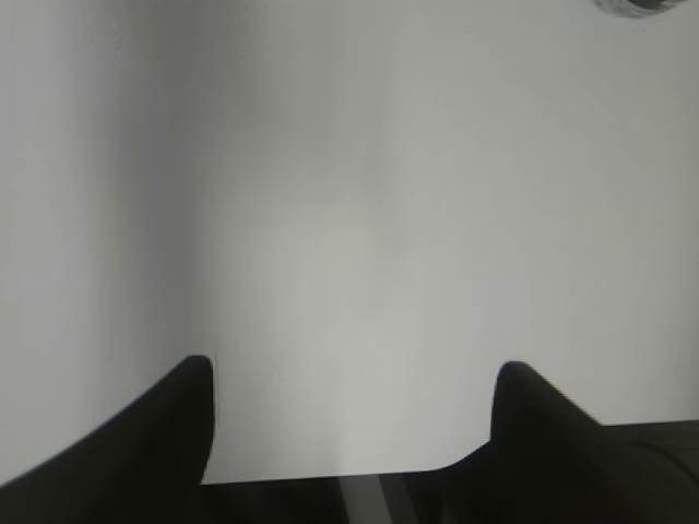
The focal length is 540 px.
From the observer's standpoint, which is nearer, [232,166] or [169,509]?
[169,509]

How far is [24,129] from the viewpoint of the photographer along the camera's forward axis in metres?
0.315

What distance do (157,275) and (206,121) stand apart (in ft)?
0.323

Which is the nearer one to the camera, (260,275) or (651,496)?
(651,496)

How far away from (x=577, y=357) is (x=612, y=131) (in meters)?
0.150

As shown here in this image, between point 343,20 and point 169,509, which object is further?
point 343,20

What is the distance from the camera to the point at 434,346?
1.156 feet

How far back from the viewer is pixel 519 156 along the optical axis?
0.345 meters

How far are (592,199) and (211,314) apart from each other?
0.256m

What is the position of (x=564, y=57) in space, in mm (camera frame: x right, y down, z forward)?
(135, -118, 341)

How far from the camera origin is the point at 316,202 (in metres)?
0.335

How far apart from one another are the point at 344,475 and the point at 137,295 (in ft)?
0.588

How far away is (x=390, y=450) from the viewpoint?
1.169 feet

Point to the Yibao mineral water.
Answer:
(639,8)

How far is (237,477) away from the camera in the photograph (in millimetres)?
349

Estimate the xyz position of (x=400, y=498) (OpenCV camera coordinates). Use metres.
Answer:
(0.035, 0.174, 0.370)

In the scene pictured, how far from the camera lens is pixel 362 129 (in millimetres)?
333

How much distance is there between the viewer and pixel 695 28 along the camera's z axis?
347 mm
